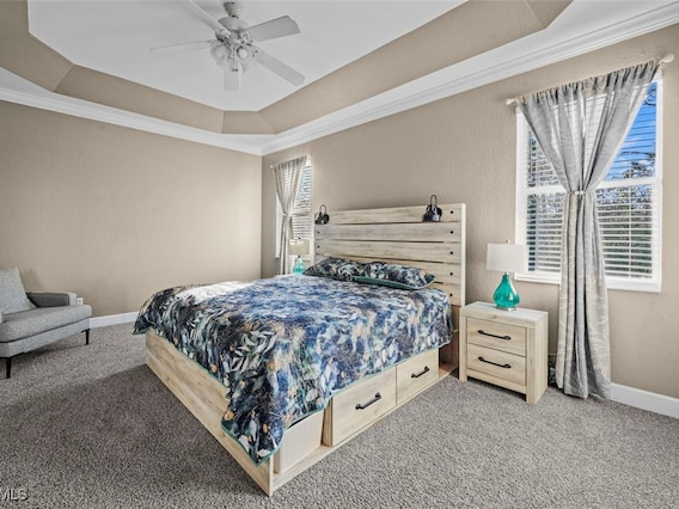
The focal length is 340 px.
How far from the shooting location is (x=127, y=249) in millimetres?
4468

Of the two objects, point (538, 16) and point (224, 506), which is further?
point (538, 16)

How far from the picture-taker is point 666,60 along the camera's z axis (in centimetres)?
237

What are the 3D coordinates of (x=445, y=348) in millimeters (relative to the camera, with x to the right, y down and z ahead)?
(1025, 914, 3341)

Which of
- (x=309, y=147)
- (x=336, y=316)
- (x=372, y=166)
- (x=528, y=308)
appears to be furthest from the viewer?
(x=309, y=147)

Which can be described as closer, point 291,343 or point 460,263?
point 291,343

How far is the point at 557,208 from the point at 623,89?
93 centimetres

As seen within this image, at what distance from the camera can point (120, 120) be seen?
4.31m

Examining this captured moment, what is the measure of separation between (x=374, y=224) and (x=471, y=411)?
217cm

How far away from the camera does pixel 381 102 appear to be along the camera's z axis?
3928mm

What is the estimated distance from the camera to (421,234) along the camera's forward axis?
3.52 metres

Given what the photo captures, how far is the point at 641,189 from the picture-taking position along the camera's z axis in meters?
2.56

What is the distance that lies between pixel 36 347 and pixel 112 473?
205cm

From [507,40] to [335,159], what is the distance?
7.79 ft

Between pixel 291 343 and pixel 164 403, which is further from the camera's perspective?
pixel 164 403

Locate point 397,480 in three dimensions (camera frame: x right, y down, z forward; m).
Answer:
(0.29, 1.16, 1.74)

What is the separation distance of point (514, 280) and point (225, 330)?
8.34 ft

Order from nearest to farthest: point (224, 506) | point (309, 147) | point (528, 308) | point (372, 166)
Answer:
point (224, 506) < point (528, 308) < point (372, 166) < point (309, 147)

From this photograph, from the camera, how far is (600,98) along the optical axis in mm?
2658

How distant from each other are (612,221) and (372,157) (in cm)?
248

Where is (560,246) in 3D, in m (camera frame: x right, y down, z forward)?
(1.86, -0.07, 2.94)

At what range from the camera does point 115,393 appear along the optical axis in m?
2.55

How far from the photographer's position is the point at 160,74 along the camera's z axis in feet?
11.7
